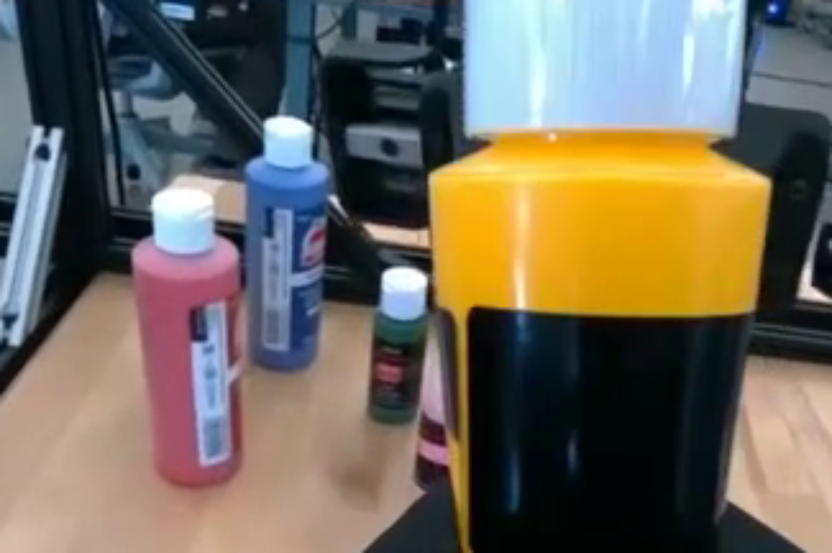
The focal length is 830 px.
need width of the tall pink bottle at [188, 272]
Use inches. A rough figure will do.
roughly 2 in
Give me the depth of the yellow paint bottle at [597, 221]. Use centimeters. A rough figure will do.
roughly 7 cm
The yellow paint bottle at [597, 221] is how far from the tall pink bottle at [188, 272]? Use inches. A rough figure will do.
roughly 14 in
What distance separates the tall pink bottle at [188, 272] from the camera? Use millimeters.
roughly 390 mm
